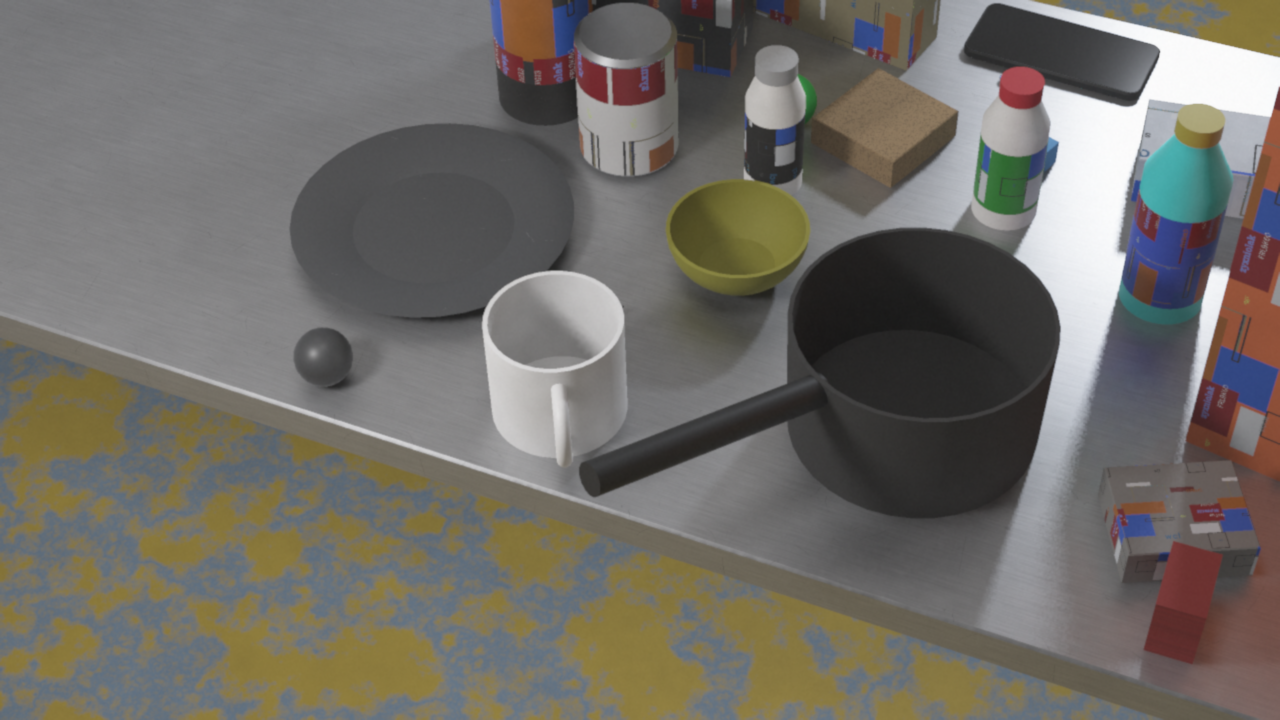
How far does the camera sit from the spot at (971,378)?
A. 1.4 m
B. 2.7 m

A. 1.4 m

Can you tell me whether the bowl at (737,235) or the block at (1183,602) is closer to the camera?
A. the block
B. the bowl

A. the block

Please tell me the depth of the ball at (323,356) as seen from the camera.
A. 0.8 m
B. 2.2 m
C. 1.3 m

C. 1.3 m

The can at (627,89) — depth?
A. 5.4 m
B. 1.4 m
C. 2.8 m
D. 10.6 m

B. 1.4 m

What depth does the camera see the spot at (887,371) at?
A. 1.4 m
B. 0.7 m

A. 1.4 m

